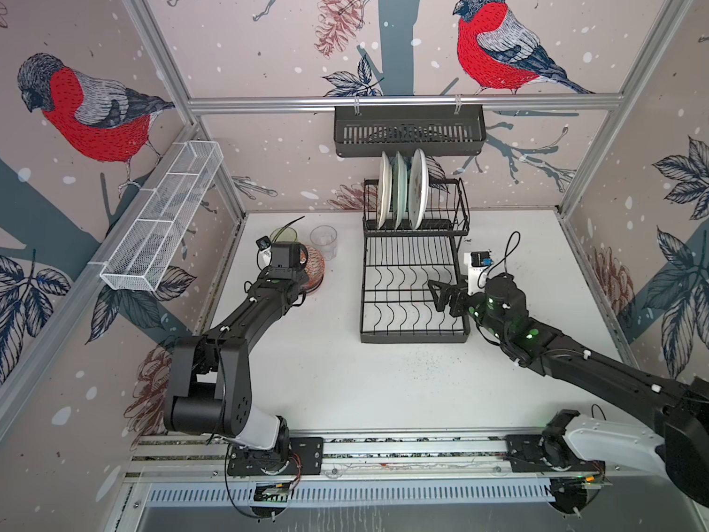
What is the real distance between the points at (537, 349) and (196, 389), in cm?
53.0
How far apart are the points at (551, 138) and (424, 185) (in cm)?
55.7
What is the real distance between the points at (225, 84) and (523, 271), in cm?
101.9
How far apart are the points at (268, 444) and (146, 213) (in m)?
0.548
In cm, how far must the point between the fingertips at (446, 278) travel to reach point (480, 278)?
14.0
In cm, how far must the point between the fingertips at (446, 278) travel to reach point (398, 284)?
22.2
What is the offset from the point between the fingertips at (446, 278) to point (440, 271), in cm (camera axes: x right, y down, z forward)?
2.2, 0.4, 22.2
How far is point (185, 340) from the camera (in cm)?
46.8
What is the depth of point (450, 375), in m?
0.863
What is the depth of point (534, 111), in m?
0.997
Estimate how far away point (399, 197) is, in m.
0.781
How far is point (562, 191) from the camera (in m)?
1.225
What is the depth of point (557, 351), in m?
0.563
